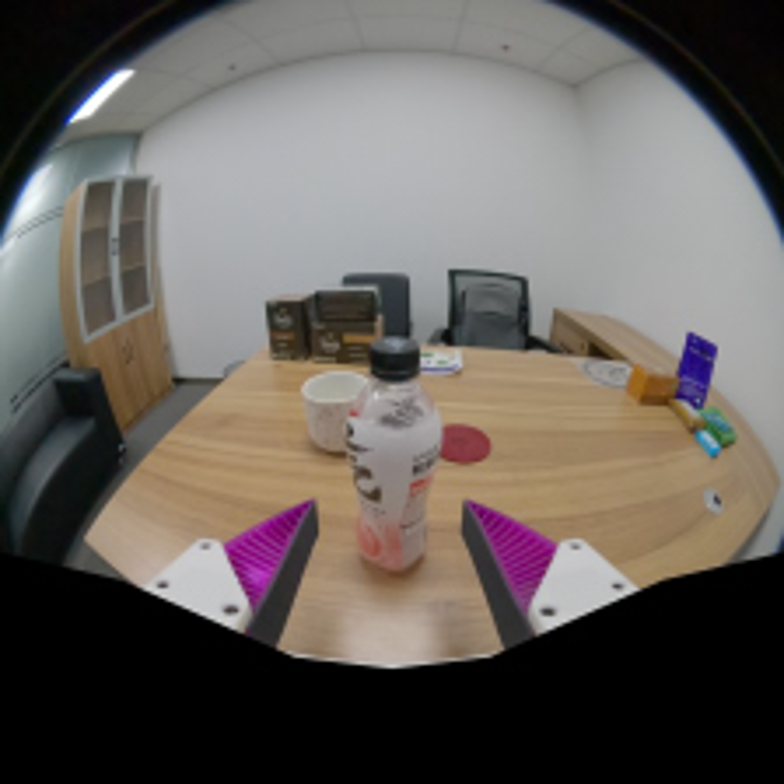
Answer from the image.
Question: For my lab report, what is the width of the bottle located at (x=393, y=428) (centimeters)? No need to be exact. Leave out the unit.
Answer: 6

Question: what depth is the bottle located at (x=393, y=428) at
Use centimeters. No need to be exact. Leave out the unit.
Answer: 18

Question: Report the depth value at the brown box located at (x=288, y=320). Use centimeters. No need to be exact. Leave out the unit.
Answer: 66

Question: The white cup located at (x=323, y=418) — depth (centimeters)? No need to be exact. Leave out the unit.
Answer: 37

